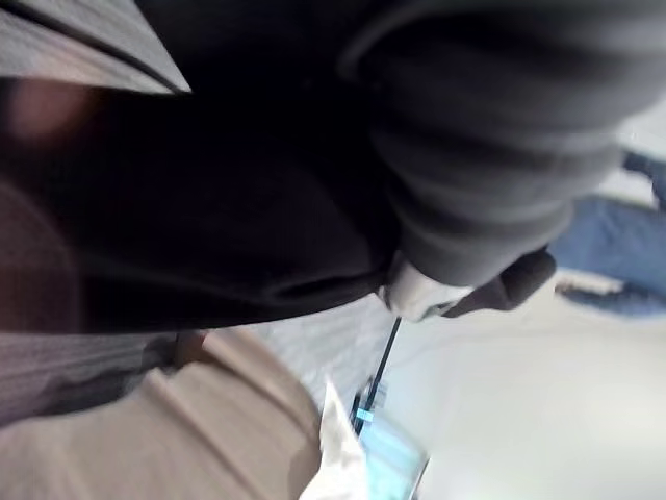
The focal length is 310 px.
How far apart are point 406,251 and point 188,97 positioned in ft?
0.242

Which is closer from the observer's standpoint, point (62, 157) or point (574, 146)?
point (574, 146)

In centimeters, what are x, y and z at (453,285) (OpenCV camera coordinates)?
(2.8, 0.6, 8.2)

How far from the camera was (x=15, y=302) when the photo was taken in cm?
8.3

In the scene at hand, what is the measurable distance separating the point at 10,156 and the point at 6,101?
0.013 m

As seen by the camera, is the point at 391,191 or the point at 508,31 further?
the point at 391,191

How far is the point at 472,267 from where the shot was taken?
2.94 inches

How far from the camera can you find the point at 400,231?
82mm

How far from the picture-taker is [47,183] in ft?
0.251

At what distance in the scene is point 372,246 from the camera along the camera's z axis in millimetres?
94

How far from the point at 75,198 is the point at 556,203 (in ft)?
0.357

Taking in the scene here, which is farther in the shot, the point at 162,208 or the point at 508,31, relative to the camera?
the point at 162,208

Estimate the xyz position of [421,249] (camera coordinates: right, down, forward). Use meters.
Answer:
(0.019, -0.003, 0.077)

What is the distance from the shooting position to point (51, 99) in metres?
0.076

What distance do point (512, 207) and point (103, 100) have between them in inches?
4.11

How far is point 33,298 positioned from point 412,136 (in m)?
0.104

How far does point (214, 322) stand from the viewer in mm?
89

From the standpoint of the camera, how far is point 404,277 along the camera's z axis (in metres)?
0.088

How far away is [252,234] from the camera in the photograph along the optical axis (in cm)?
8.4

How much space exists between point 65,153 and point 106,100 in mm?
18

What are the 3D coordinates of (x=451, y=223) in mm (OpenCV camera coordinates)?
(24, -8, 69)
